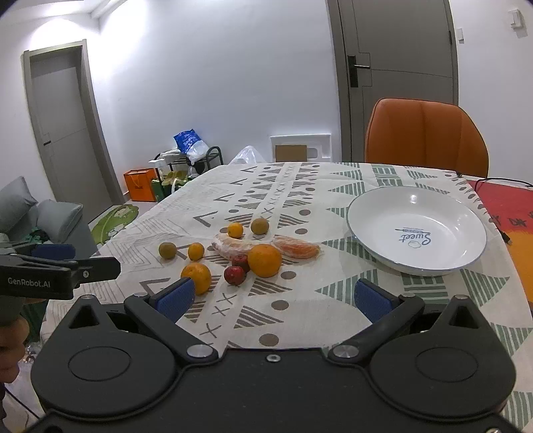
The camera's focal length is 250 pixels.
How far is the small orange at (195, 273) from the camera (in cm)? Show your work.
Real span ≈ 3.7 cm
Edge pixels: (187, 264), (208, 288)
Span in pixels = √((208 − 187)² + (288 − 264)²) = 32 px
Depth = focal length × real span ÷ span in pixels = 250 × 3.7 ÷ 32 = 28.9 cm
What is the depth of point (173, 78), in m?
1.776
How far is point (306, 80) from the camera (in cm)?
152.8
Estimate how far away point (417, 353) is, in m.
0.050
